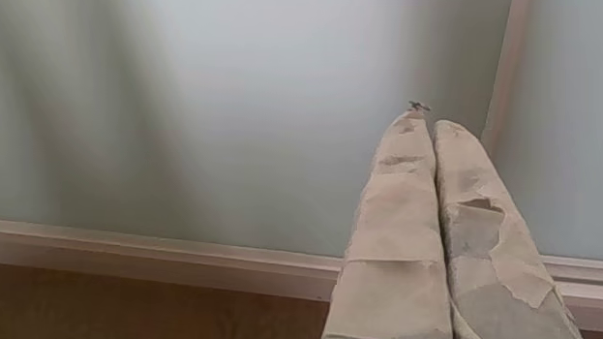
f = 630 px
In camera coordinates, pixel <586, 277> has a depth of 29 inches.
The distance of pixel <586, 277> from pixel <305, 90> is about 17 inches.
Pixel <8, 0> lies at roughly 24 inches from the camera.
